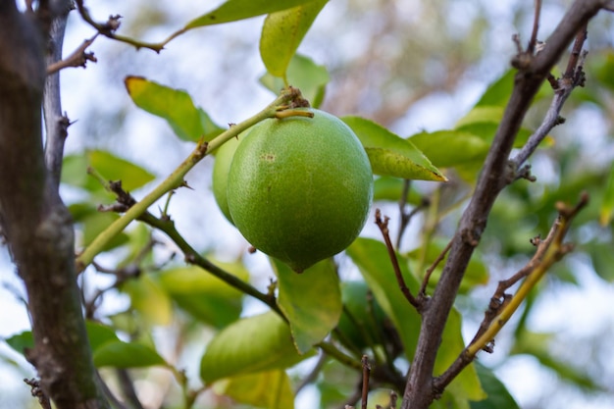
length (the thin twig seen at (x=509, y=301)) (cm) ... 9.4
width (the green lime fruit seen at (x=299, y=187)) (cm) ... 5.9
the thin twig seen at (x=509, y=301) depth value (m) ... 0.450
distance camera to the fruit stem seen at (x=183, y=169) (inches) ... 17.3
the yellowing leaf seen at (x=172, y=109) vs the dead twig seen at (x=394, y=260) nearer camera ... dead twig
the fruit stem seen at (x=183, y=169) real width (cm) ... 0.4
